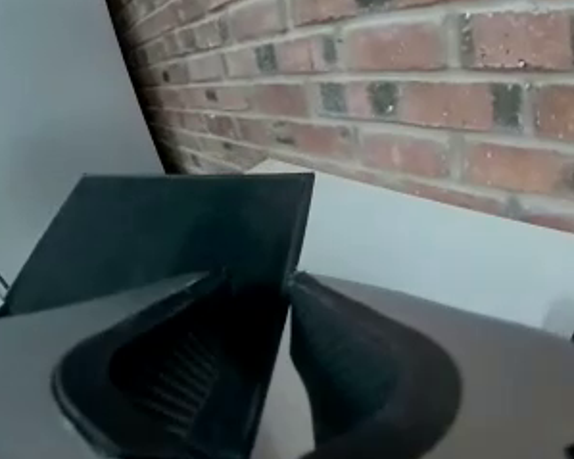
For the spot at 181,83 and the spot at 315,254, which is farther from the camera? The spot at 181,83
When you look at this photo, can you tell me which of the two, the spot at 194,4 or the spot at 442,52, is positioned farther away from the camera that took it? The spot at 194,4
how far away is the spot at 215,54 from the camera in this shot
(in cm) 41.5 cm
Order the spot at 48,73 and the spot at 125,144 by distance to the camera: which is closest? The spot at 48,73
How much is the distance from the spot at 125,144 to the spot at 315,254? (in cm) 57.8 cm
